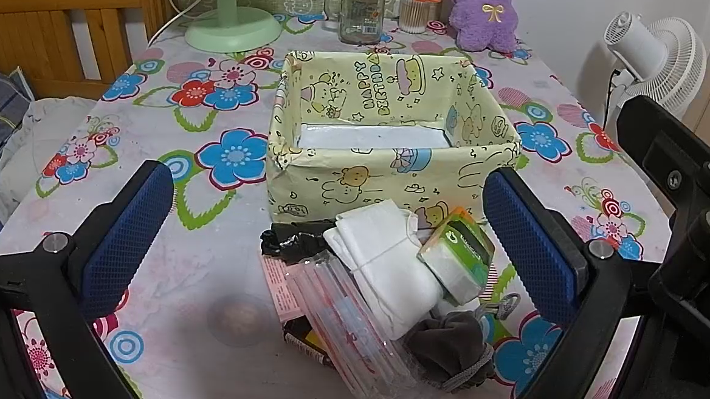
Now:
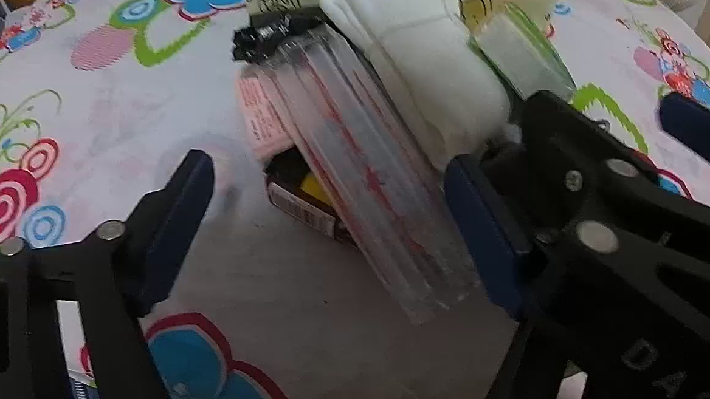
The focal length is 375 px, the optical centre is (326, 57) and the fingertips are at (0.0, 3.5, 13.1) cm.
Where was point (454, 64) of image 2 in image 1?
[406, 276]
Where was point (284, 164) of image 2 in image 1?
[296, 324]
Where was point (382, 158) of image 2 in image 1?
[356, 326]
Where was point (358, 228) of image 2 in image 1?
[340, 362]
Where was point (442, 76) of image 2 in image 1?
[397, 287]
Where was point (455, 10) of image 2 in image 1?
[414, 228]
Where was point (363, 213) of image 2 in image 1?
[343, 355]
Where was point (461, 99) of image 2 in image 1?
[407, 301]
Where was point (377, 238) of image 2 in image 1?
[349, 368]
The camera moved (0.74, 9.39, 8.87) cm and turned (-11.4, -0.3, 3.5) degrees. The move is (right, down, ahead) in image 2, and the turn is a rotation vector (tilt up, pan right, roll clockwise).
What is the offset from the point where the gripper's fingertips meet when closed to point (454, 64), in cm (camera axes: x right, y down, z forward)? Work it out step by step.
Match in image 1: (406, 276)
Lens distortion: too large to triangulate
Depth by eye: about 14.4 cm
Right of the camera: about 5.1 cm
Down from the camera: about 0.3 cm
From the fingertips = (right, down, depth) - fingertips = (5.1, 0.3, 14.4) - (0.0, 3.5, 13.1) = (5.1, -3.2, 1.3) cm
Would closing now pinch that exact spot? no
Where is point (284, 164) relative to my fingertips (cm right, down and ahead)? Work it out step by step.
Match in image 1: (296, 324)
Lens distortion: too large to triangulate
Depth by eye: about 14.2 cm
Right of the camera: about -1.7 cm
Down from the camera: about 4.2 cm
From the fingertips = (right, down, depth) - fingertips = (-1.7, 4.2, 14.2) - (0.0, 3.5, 13.1) = (-1.7, 0.7, 1.1) cm
Would closing now pinch that exact spot? maybe
